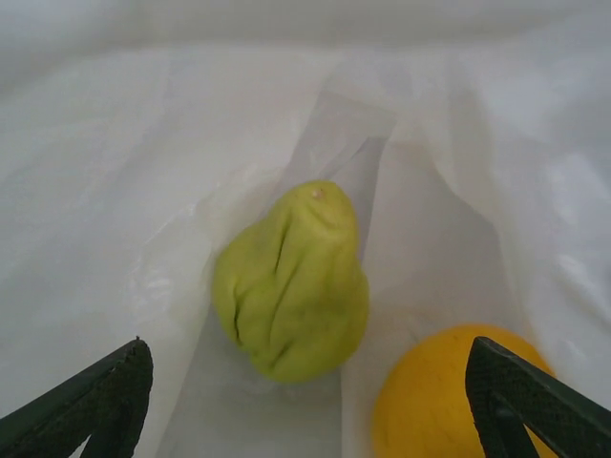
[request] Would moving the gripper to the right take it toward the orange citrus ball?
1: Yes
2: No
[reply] 1
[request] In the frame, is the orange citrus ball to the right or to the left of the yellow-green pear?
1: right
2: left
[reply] 1
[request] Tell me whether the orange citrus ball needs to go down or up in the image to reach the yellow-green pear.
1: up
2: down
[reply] 1
